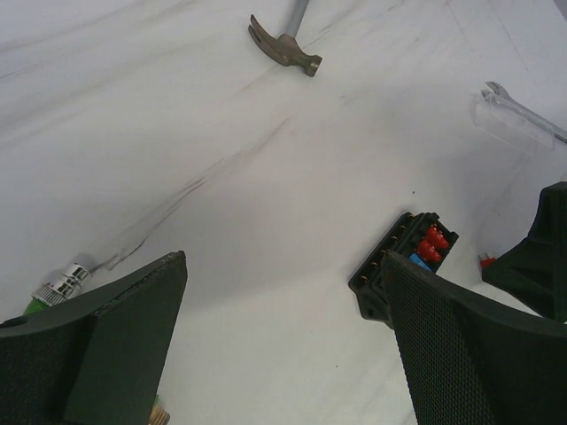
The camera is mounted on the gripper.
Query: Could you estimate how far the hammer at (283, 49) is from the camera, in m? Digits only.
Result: 0.329
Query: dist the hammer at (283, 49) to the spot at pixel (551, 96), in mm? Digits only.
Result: 388
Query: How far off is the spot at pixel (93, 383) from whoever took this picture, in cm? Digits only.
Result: 8.1
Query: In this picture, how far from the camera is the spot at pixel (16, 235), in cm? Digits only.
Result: 22.2
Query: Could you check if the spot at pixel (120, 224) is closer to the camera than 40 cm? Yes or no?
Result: yes
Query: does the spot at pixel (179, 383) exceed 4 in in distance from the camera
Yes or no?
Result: yes
